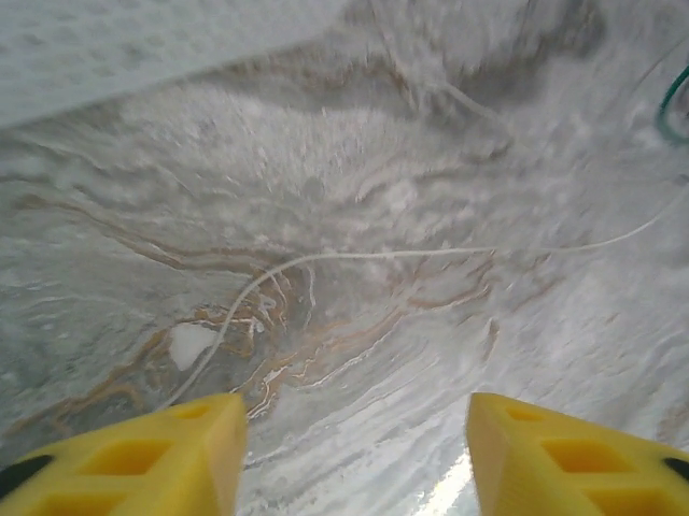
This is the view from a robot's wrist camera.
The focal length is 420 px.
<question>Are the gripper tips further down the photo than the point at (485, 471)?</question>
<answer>No.</answer>
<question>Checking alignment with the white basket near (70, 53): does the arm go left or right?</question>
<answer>Should be left.</answer>
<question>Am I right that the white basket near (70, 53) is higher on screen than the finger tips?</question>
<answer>Yes.</answer>
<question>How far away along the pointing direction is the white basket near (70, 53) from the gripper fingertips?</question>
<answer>Estimated 148 millimeters.</answer>
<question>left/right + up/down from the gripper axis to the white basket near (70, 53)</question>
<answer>It's 134 millimeters left and 74 millimeters up.</answer>
